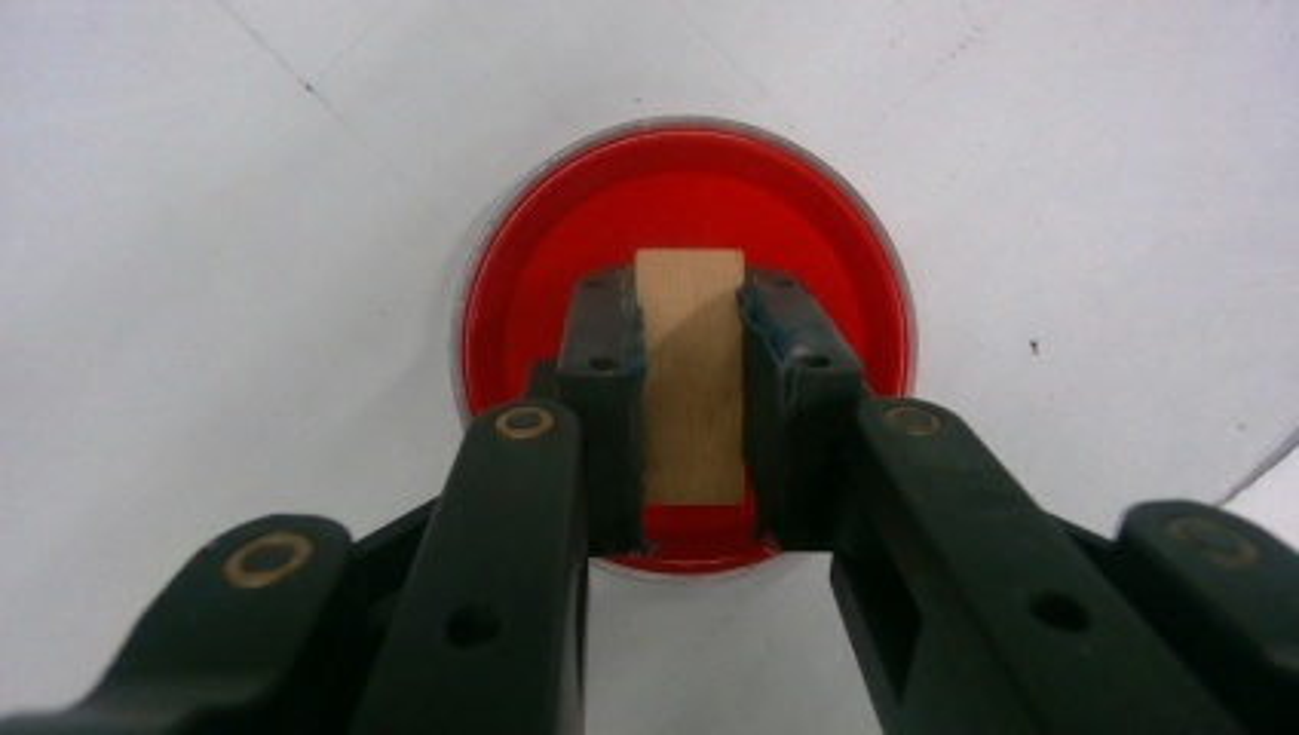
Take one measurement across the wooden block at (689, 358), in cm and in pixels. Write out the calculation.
Physical size: about 3.9 cm
Opposite edges: (689, 252), (689, 503)
Apparent size = 503 - 252 = 251 px
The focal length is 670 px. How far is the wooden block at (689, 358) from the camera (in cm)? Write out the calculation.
Distance from the camera = focal length * physical size / apparent size = 670 * 3.9 / 251 = 10.4 cm
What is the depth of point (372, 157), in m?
0.13
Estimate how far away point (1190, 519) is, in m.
0.06
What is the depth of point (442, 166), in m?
0.13
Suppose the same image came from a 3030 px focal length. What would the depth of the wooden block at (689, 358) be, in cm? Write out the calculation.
Distance from the camera = focal length * physical size / apparent size = 3030 * 3.9 / 251 = 47.1 cm
